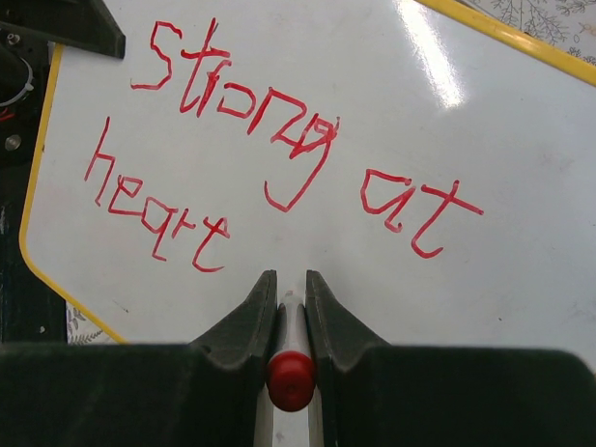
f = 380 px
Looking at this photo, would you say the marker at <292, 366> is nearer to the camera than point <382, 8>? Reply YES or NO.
YES.
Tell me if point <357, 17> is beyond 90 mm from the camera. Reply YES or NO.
YES.
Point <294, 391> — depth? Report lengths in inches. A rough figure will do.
It's about 3 in away.
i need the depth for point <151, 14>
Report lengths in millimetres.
Somewhere near 207 mm.
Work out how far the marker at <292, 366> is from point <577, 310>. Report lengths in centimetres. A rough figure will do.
Around 16 cm, point to point.
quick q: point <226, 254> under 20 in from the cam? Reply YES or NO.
YES.
